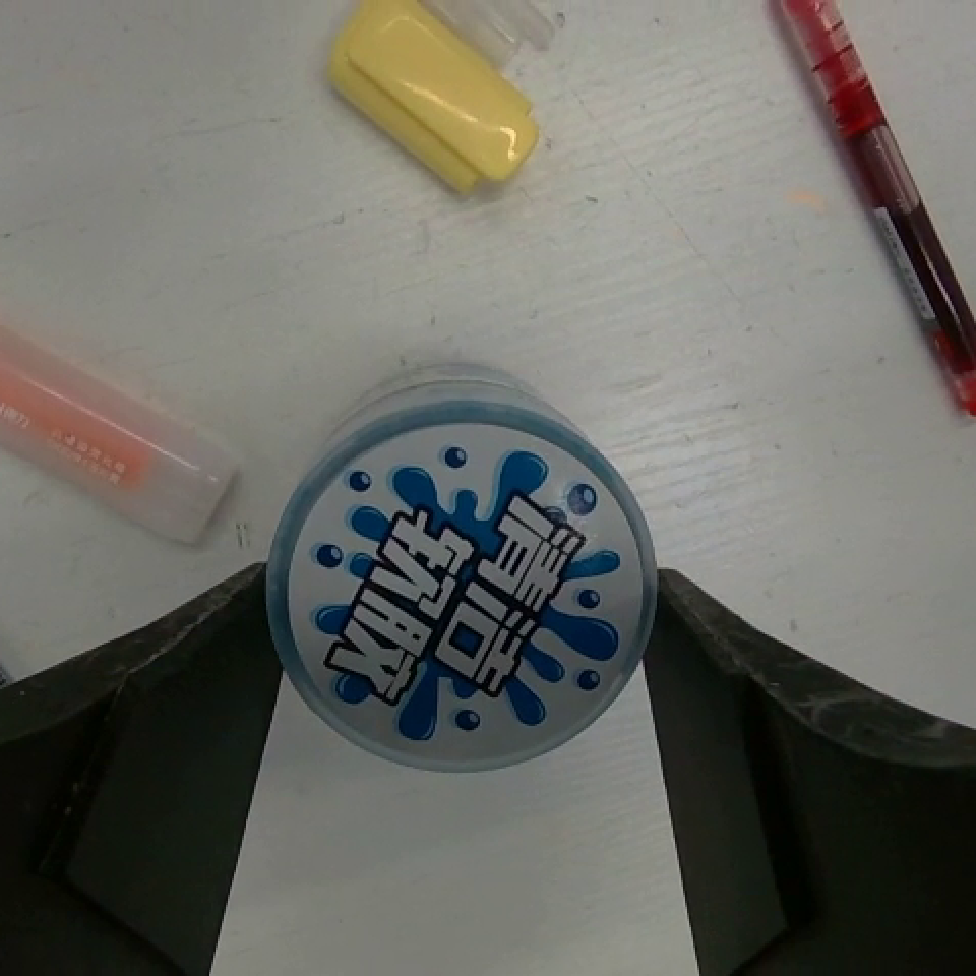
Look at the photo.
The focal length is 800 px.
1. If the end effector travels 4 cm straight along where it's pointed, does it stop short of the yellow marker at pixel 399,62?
Yes
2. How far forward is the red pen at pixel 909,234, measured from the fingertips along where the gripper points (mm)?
Approx. 81 mm.
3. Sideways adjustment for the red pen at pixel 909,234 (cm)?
10.1 cm right, approximately.
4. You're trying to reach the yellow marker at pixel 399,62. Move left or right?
Left, judging by the image.
